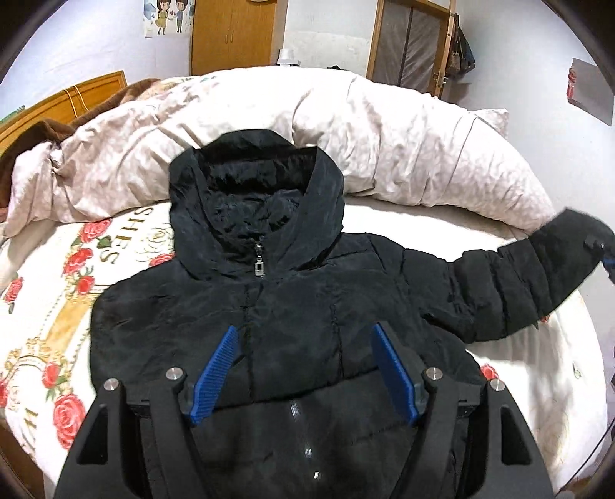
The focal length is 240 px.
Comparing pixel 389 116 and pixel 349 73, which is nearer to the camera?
pixel 389 116

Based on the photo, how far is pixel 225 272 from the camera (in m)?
0.303

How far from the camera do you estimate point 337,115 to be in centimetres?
42.6

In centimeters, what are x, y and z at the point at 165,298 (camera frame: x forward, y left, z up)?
(24.0, 16.2, -4.1)

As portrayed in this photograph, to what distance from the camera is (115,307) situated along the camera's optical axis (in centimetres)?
21.6

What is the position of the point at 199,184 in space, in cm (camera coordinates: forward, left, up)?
(32.2, 16.0, 12.0)

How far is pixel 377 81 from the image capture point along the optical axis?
6.711 feet

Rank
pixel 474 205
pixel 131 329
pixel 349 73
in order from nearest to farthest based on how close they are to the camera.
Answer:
pixel 131 329 < pixel 474 205 < pixel 349 73

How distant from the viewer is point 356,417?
7.65 inches

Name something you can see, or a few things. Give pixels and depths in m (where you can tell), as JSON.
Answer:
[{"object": "rolled pale pink quilt", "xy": [384, 138], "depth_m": 0.427}, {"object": "black hooded puffer jacket", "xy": [292, 319], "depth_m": 0.249}, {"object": "floral bedsheet", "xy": [58, 307]}]

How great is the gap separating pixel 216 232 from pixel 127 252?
0.712ft

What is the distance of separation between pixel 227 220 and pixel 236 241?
0.101 metres

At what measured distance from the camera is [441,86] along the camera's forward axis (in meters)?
1.347

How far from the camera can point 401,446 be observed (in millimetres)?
167

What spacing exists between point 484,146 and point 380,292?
482mm

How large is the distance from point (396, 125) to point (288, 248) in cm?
36.6

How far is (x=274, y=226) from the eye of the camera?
376 mm

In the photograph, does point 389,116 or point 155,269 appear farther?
point 389,116
